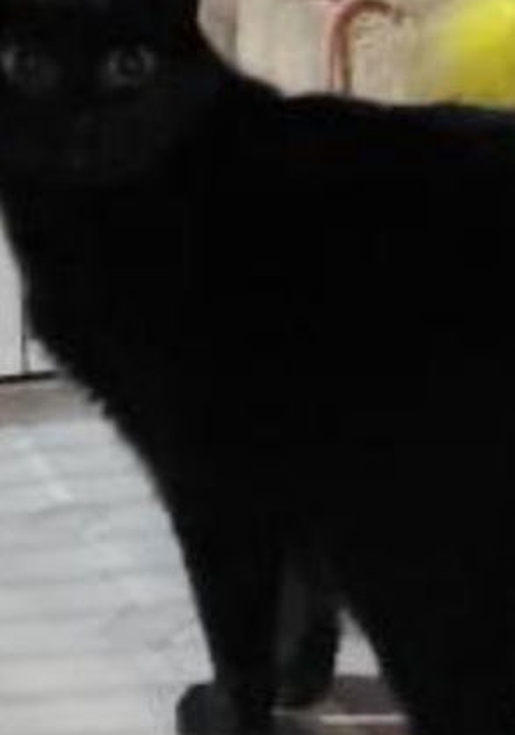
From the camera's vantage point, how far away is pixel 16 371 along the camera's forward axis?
6.64ft

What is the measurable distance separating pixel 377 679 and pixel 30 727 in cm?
21

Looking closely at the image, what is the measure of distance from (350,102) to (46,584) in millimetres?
480

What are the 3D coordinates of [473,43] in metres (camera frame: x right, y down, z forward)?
(0.13, -0.19, 1.43)

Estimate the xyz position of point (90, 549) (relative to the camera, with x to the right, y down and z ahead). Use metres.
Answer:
(-0.12, 0.13, 1.66)

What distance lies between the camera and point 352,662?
59.0 inches

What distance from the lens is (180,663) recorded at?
4.89 ft

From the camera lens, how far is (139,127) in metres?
1.26

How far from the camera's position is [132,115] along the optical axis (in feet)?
4.13

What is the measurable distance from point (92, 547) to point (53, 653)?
173mm

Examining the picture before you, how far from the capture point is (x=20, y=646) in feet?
4.96

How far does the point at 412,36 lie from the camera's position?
160 centimetres

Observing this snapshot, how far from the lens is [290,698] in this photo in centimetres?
143

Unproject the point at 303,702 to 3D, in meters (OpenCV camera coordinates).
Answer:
(0.03, 0.20, 1.43)

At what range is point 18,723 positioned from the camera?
141 cm
